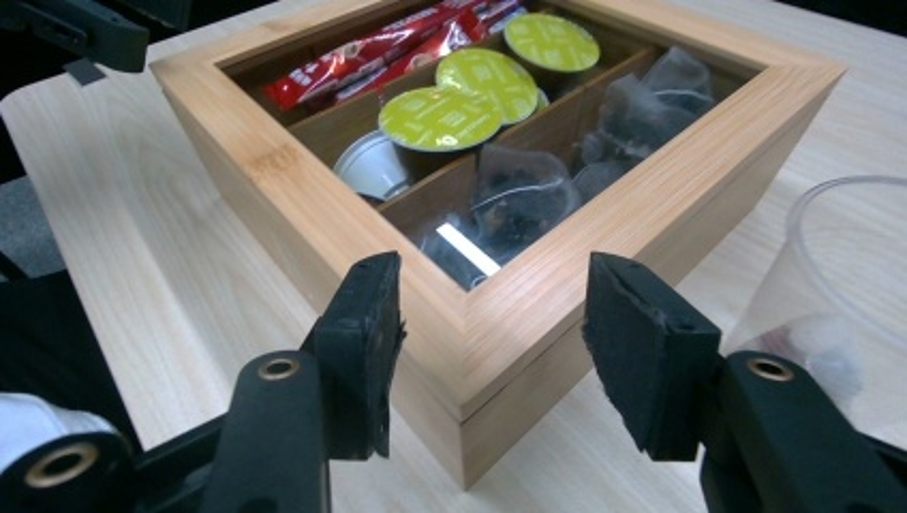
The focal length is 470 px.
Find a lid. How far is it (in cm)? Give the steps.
Position in the image: (548, 41)
Opposite edges: (506, 31), (598, 54)
Apparent size = sqrt((598 - 506)^2 + (54 - 31)^2) = 95 px
True size ≈ 5.1 cm
Depth = focal length * true size / apparent size = 470 * 5.1 / 95 = 25.2 cm
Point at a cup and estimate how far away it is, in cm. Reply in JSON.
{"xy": [822, 317], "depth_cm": 12.7}
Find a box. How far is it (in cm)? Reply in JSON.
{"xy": [495, 360], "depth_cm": 11.8}
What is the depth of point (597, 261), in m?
0.09
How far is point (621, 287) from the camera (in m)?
0.08
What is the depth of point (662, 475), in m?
0.18
